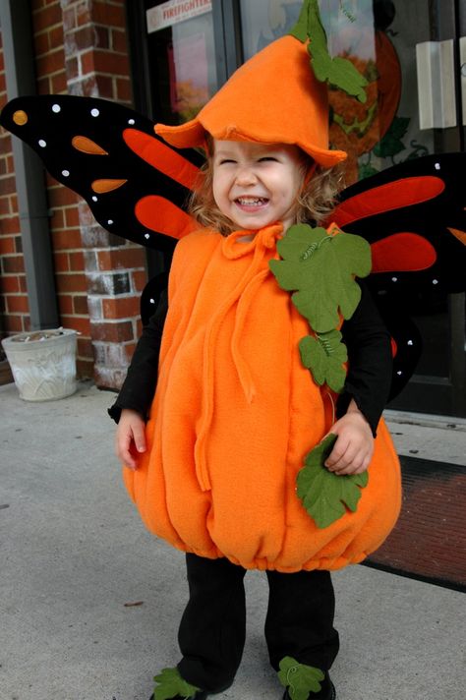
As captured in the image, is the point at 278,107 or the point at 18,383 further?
the point at 18,383

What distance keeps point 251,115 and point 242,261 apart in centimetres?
29

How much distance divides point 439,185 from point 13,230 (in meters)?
3.85

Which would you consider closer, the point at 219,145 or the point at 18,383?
the point at 219,145

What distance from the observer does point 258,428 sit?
55.1 inches

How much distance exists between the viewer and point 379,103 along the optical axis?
10.9 feet

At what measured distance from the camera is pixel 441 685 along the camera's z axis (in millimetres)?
1654

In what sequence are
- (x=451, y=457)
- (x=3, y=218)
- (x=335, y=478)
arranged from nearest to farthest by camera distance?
(x=335, y=478)
(x=451, y=457)
(x=3, y=218)

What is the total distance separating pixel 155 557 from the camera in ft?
7.66

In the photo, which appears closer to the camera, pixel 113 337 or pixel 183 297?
pixel 183 297

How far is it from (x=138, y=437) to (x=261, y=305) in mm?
400

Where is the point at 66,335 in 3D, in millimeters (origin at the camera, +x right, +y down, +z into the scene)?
(-954, -82, 4188)

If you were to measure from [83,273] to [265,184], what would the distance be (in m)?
3.13

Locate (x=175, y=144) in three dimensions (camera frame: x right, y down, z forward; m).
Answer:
(-0.13, -0.46, 1.64)

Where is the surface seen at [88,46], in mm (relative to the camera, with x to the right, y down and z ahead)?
(-774, -1630, 3930)

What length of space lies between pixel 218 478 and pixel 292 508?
0.16m

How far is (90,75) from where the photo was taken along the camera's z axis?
3.96 m

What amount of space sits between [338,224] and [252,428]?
565mm

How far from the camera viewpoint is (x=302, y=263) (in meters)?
1.45

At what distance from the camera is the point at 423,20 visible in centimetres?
311

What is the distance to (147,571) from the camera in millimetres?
2256

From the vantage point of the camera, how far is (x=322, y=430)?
1.45 meters

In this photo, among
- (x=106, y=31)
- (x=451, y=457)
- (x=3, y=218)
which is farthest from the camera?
(x=3, y=218)
